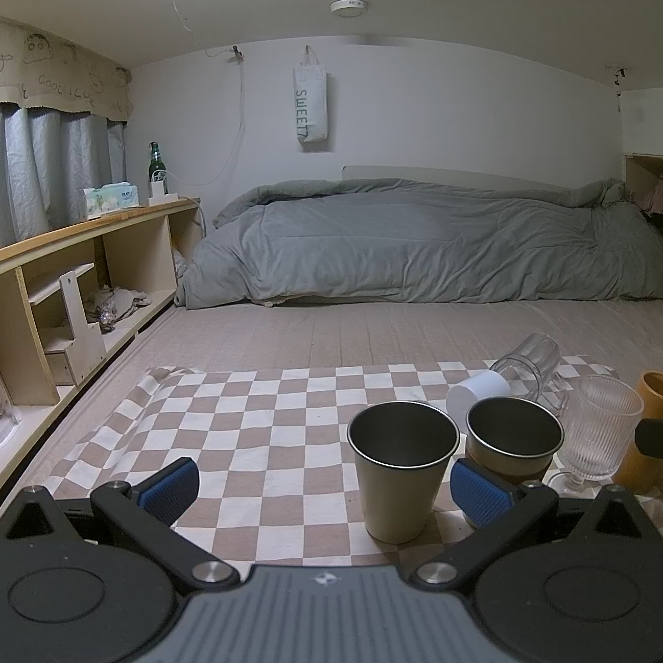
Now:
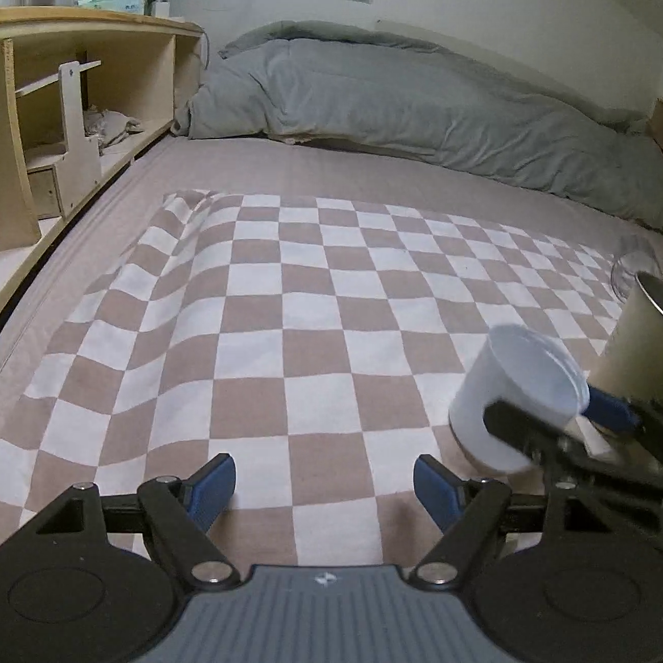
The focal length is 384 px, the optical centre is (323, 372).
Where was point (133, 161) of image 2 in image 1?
[136, 334]
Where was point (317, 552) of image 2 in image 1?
hidden
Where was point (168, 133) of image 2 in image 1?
[172, 303]
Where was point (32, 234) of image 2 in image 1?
[53, 398]
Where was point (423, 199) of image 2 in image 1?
[366, 345]
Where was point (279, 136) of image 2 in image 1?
[259, 300]
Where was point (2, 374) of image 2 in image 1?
[29, 484]
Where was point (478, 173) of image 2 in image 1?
[443, 301]
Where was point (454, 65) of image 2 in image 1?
[414, 197]
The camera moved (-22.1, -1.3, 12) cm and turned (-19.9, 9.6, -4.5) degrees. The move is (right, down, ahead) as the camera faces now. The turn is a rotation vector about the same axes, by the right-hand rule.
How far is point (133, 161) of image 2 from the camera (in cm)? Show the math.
Same point in image 1: (136, 334)
Lens distortion: too large to triangulate
Depth ≈ 58.7 cm
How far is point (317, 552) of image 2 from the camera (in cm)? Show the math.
Same point in image 1: hidden, so can't triangulate
Depth ≈ 15.9 cm
